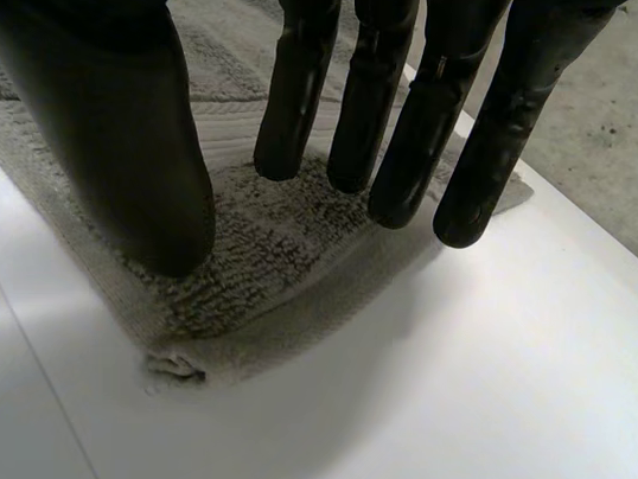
Estimate how far from the lens the surface at (603,147) is. A rough figure will do. Tell me briefly. Answer: 493 mm, roughly.
What's the depth of the surface at (540,183) in this frame? A rough figure will do. Tell me briefly. Answer: Approximately 506 mm.
How far does the surface at (570,68) lie from the point of view of this shot? A rough figure will do. Tell me briefly. Answer: 502 mm or so.
From the camera, how far is the surface at (595,100)? A rough figure will do. Answer in a sentence. Answer: I'd estimate 492 mm.
